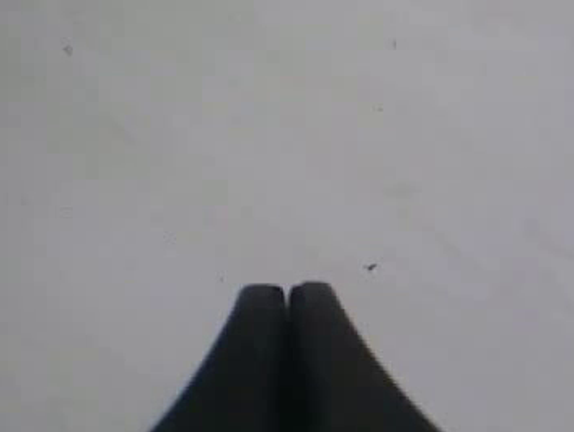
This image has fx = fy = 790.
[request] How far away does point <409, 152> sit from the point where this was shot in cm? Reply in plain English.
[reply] The estimated depth of point <409, 152> from the camera is 28.4 centimeters.
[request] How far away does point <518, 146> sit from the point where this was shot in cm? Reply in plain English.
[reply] The estimated depth of point <518, 146> from the camera is 27.5 centimeters.
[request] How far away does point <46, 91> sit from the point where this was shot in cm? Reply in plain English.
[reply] The estimated depth of point <46, 91> from the camera is 32.4 centimeters.
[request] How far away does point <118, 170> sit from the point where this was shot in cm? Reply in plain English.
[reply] The estimated depth of point <118, 170> from the camera is 31.3 centimeters.
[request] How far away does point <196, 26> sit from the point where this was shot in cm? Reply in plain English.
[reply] The estimated depth of point <196, 26> from the camera is 30.9 centimeters.
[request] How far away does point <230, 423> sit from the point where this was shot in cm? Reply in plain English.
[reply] The estimated depth of point <230, 423> from the camera is 8.3 centimeters.
